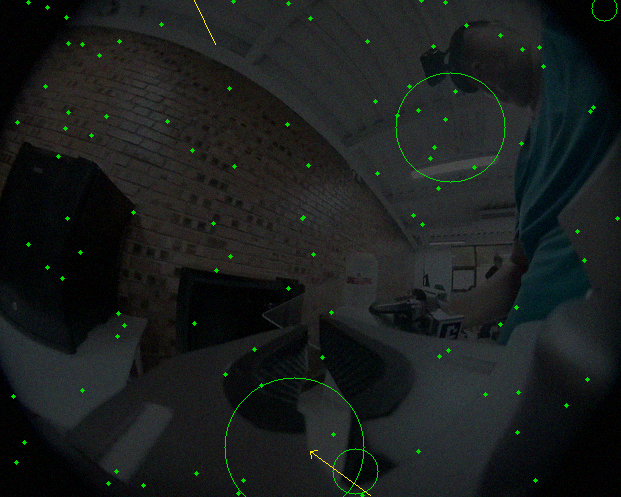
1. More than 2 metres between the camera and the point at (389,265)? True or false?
true
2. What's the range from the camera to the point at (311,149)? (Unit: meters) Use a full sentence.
The distance from the camera to the point at (311,149) is 1.14 metres.
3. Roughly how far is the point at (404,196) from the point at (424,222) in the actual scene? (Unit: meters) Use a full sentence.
The point at (404,196) and the point at (424,222) are 1.56 metres apart.
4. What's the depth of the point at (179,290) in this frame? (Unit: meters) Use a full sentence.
The range from the camera to the point at (179,290) is 0.29 metres.
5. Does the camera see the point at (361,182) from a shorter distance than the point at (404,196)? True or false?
true
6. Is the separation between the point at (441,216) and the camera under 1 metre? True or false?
false
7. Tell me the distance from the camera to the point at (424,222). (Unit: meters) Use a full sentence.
By my estimate, the point at (424,222) is 3.44 metres from the camera.
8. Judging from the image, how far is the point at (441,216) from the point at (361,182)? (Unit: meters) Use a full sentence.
The vector from the point at (441,216) to the point at (361,182) has a length of 3.00 metres.
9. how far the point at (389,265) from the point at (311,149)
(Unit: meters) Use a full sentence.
The segment joining the point at (389,265) and the point at (311,149) has a length of 2.31 metres.
